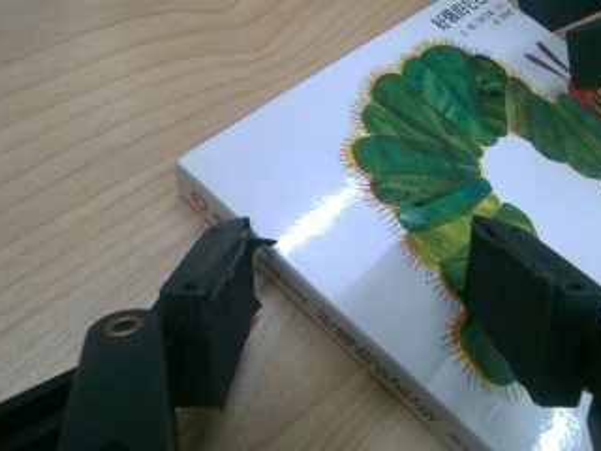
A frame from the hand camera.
Question: For this image, is the camera closer to the spot at [586, 373] or not, when compared with the book at [323, 158]? Write 1 for yes and 0 for no.
Answer: 1

Question: I'd like to know which is nearer the camera: the spot at [160, 382] or the spot at [560, 98]. Answer in a sentence.
Answer: Of the spot at [160, 382] and the spot at [560, 98], the shallower in depth is the spot at [160, 382].

Question: need distance the spot at [160, 382] to the book at [323, 158]
Give it in inches. A rough figure will do. Answer in a sentence.
Answer: The estimated distance from the book at [323, 158] to the spot at [160, 382] is 3 inches.

